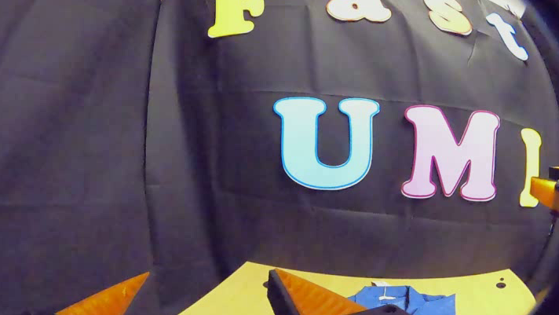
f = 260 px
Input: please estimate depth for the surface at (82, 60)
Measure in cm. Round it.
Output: 58 centimeters.
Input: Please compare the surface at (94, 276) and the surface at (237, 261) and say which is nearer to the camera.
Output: The surface at (94, 276).
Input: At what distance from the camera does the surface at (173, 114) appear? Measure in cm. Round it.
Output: 87 centimeters.
